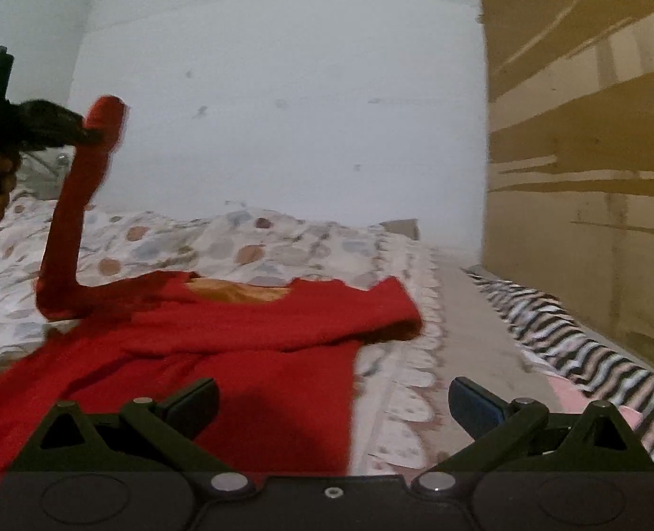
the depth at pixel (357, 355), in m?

0.35 meters.

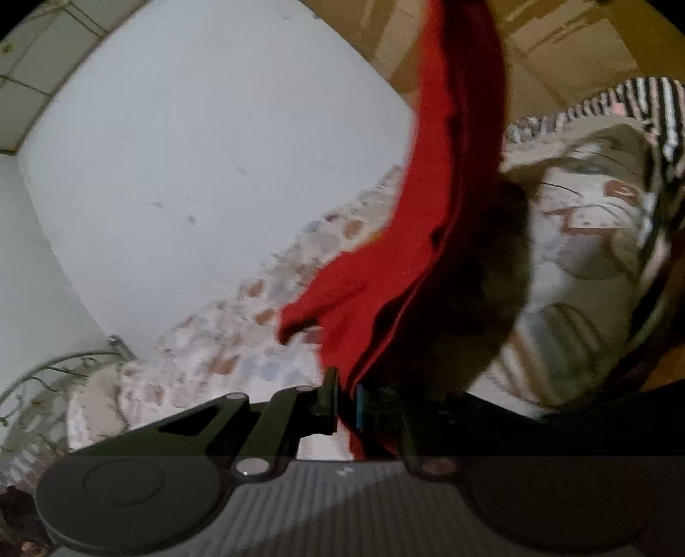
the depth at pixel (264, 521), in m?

0.04 meters.

